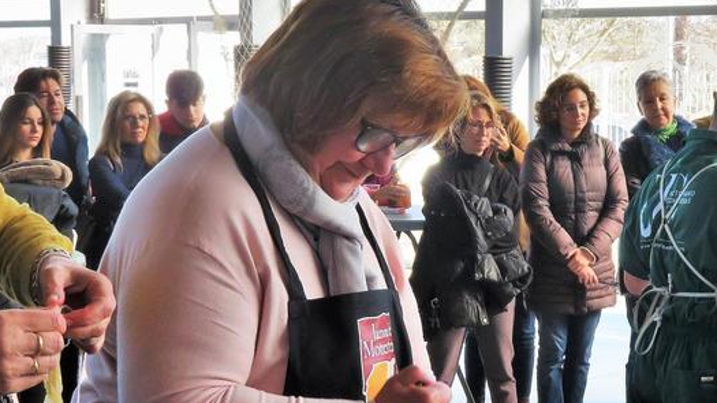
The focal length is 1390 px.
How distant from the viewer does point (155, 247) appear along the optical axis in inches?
72.9

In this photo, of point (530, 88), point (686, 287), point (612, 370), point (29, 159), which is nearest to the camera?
point (686, 287)

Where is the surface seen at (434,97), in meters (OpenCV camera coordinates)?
(0.11, -0.14, 1.95)

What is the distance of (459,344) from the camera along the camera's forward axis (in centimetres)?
556

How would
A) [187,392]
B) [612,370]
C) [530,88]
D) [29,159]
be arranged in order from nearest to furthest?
1. [187,392]
2. [29,159]
3. [612,370]
4. [530,88]

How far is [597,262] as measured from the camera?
5945mm

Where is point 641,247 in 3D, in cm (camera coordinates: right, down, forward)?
(80, 13, 389)

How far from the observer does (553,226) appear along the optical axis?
19.3ft

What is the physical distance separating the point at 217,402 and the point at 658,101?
4.99 meters

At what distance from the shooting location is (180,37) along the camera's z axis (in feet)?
40.7

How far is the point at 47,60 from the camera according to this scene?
44.2 feet

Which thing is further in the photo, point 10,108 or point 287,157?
point 10,108

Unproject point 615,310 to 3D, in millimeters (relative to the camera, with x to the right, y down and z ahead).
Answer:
(1874, 796, 10006)

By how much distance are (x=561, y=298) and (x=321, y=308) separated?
4.09m

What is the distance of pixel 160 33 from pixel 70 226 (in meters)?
7.32

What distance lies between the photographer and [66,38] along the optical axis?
13120 mm

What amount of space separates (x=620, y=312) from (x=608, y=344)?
60.0 inches

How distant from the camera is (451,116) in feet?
6.52

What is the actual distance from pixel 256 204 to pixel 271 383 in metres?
0.24

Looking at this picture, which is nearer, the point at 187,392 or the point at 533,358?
the point at 187,392

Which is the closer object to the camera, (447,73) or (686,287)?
(447,73)

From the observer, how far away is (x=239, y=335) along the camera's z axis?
6.04 feet

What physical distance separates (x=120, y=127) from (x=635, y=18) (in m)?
3.86
